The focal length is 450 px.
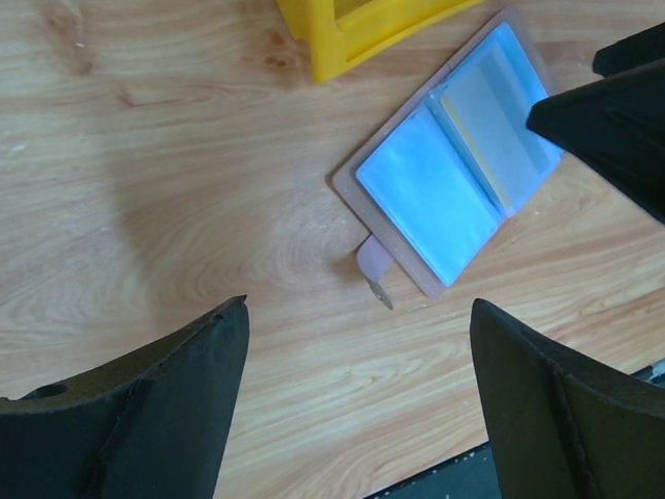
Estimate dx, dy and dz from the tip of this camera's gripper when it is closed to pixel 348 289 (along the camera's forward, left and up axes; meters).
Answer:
(0.114, -0.001, -0.004)

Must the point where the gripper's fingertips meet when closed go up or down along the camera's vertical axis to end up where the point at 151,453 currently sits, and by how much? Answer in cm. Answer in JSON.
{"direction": "down", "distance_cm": 1.8}

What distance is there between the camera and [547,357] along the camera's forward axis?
0.092 m

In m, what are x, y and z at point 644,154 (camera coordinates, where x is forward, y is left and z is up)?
(0.170, -0.124, 0.038)

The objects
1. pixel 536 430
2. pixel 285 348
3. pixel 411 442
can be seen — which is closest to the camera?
pixel 536 430

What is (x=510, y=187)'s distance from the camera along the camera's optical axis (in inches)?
11.05

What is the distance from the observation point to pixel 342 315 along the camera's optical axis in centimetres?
26.4

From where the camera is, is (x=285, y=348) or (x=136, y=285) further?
(x=285, y=348)

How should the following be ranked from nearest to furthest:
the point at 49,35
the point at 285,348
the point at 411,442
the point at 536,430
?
the point at 536,430, the point at 49,35, the point at 285,348, the point at 411,442

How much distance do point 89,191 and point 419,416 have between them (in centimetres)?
23.3

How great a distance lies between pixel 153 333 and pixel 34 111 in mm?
111

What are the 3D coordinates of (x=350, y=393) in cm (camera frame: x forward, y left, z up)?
(27.4, -1.2, -8.8)

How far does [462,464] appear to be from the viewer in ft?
1.028

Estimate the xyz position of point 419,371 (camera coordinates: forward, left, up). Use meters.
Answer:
(0.290, -0.057, -0.080)

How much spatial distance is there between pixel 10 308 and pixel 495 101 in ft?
0.903

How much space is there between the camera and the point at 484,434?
1.046ft

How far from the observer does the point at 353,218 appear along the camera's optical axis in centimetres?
25.8

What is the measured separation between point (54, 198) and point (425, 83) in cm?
20.0

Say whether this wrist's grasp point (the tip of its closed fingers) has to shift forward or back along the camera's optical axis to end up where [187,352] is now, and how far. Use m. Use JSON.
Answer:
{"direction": "back", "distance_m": 0.051}

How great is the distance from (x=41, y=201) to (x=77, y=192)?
0.015 m

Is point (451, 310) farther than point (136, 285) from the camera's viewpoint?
Yes

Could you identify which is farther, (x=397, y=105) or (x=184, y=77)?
(x=397, y=105)

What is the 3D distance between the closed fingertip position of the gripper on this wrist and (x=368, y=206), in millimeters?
116

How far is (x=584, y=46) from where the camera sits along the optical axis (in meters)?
0.298

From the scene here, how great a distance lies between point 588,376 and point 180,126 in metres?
0.201

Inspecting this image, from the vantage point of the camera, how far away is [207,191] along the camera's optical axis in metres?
0.228

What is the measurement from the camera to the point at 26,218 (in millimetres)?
203
